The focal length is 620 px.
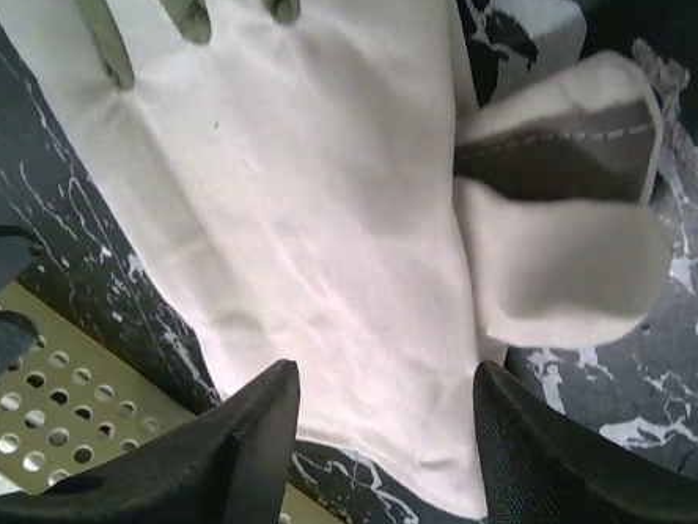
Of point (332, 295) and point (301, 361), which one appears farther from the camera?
point (301, 361)

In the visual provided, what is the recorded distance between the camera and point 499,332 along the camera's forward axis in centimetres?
15.9

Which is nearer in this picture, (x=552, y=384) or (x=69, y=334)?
(x=552, y=384)

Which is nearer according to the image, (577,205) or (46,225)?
(577,205)

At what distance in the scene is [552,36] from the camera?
5.43 inches

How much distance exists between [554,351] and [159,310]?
0.190 meters

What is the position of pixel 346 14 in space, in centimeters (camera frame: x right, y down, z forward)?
(0.0, -5.1, 13.0)

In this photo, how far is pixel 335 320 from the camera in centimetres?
20.7

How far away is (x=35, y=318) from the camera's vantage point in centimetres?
34.8

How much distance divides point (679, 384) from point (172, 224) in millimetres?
166

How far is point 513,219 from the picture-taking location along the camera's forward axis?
0.135m

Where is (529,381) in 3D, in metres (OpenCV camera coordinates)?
(0.062, 0.041, 0.208)

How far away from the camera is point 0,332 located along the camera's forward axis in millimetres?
181

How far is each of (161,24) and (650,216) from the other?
5.00 inches

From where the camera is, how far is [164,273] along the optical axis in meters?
0.212

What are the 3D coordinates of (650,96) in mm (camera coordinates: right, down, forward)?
(59, -32, 118)

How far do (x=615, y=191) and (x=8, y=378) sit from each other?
1.017 ft

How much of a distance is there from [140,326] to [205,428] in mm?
240

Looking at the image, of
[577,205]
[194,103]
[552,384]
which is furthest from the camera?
[552,384]

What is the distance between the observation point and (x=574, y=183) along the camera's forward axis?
13.2 centimetres

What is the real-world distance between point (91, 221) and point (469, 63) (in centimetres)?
19.8

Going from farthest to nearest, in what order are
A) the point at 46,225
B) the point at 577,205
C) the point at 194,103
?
the point at 46,225 → the point at 194,103 → the point at 577,205

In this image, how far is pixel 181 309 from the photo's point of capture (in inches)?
8.84
